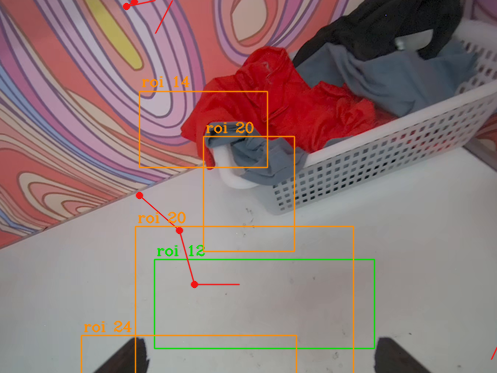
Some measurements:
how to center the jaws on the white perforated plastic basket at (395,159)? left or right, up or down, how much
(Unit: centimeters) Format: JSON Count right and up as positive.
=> {"right_cm": 17.2, "up_cm": 0.4}
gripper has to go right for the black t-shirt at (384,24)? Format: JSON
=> {"estimate": true}
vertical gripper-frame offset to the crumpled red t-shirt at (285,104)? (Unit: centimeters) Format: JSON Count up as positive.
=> {"up_cm": 5.0}
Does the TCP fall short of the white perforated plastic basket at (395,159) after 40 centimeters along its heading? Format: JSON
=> {"estimate": false}
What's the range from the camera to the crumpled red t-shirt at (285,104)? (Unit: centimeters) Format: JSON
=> {"estimate_cm": 39.4}
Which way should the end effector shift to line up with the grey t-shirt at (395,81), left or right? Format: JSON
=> {"estimate": "right"}
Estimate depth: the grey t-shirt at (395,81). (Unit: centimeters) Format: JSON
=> {"estimate_cm": 28.2}
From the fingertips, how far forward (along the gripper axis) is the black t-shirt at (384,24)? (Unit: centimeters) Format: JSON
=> {"estimate_cm": 34.9}
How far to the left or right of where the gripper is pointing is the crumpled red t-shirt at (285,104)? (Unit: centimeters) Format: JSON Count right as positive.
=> {"right_cm": 4.8}
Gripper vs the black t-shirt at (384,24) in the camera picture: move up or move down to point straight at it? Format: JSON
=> {"estimate": "up"}
